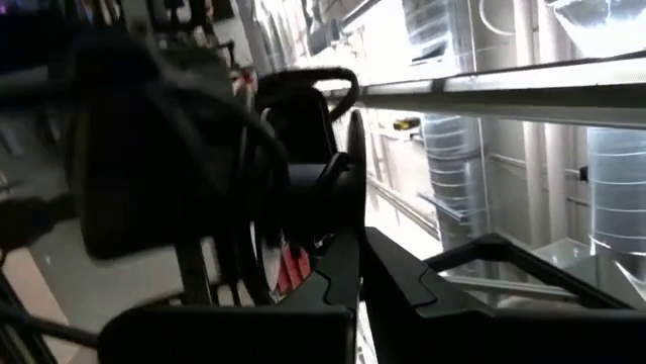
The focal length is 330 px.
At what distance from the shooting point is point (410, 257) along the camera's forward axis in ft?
0.26

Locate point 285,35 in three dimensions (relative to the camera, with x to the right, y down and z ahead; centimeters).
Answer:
(-66.2, -246.4, 540.1)

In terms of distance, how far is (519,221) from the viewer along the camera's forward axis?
9.063ft

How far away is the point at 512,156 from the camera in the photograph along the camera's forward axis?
2624mm

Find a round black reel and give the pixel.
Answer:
(303, 192)

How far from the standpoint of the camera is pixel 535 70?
129.2cm

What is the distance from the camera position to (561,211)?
2.26 meters

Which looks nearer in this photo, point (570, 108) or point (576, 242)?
point (570, 108)

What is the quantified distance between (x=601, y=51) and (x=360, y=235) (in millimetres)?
1695

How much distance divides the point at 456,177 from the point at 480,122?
1.656 ft

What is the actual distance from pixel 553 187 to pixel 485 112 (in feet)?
3.48

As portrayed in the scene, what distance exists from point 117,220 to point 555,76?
147.0 centimetres

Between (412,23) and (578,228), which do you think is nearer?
(578,228)

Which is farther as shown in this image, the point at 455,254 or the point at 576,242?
the point at 576,242

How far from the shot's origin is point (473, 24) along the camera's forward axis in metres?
2.40

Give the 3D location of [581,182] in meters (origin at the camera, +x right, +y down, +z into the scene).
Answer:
(1.714, -0.015, 2.158)

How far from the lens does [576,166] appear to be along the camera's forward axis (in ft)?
7.07

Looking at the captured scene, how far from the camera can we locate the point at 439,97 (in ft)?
6.42
